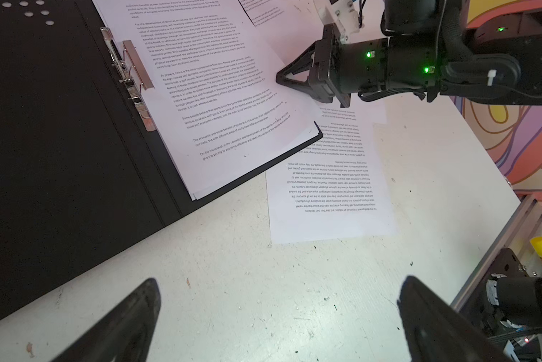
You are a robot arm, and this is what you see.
On which side of the metal clip at (131, 67), left or right as the camera sees it, should a brace go so it doesn't tip when the gripper pulls it sideways?
Answer:
right
From the camera's view, to catch the folder at (41, 131) before it topples sideways into the metal clip at (131, 67), put the support on its left or right side?
Answer:
right
Which side of the gripper, from the camera's view, would an incorrect description put the folder at (41, 131) on, right or left?
Answer:
right
